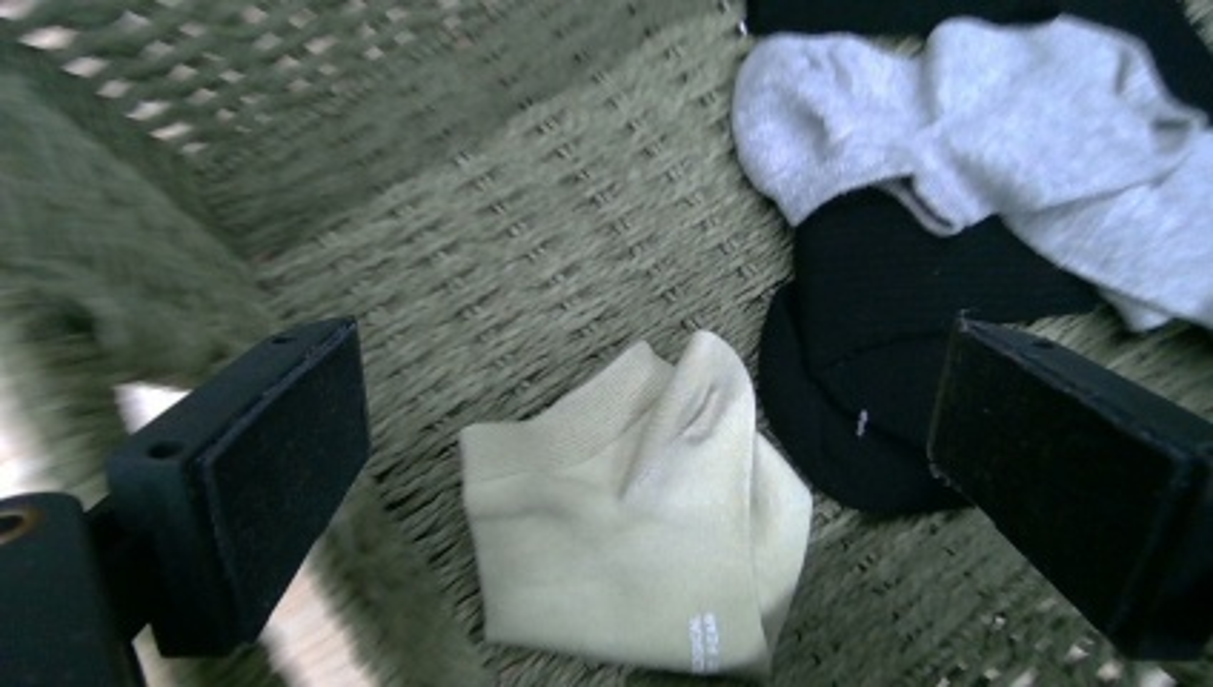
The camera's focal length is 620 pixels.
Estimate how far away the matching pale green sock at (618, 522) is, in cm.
18.0
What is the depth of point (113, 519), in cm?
5.9
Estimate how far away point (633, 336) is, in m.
0.20
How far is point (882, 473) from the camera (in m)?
0.19
